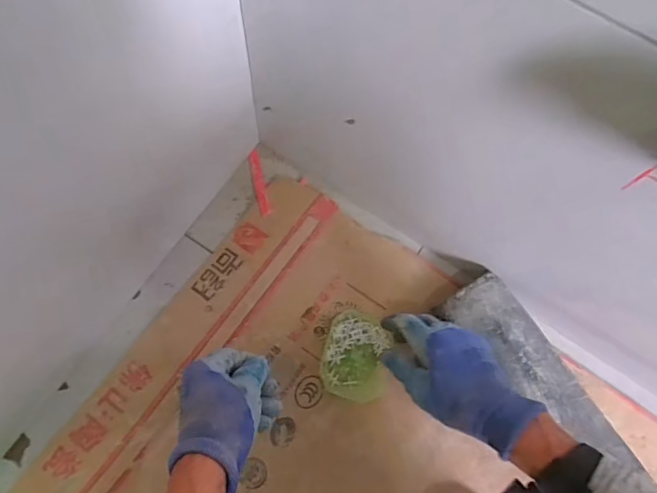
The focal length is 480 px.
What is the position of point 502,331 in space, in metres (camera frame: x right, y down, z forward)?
(0.192, 0.094, 0.530)

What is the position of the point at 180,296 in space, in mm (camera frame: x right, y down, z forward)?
(-176, 60, 569)

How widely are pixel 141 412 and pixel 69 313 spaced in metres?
0.13

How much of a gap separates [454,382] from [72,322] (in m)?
0.40

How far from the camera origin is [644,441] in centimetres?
53.8

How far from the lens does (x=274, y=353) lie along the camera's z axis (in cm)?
55.2

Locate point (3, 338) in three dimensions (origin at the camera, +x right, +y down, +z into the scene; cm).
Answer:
(-31.3, 8.8, 46.3)

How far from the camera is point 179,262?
58.7 cm

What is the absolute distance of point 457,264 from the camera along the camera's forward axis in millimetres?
598

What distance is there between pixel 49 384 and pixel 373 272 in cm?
38.4

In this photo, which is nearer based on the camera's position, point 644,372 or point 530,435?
point 530,435

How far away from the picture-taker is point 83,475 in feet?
1.66

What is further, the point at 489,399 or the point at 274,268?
the point at 274,268

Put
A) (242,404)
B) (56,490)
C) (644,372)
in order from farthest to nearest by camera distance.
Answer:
1. (644,372)
2. (56,490)
3. (242,404)

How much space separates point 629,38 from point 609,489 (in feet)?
1.03

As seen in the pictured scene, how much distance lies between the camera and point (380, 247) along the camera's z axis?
0.60 meters

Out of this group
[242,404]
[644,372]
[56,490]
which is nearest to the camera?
[242,404]

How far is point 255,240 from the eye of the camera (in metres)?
0.59

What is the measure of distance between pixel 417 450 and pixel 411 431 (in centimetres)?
2.1

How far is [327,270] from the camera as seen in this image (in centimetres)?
59.1

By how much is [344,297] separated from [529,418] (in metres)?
0.24

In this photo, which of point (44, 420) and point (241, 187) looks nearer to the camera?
point (44, 420)

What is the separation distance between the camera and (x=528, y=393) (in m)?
0.51
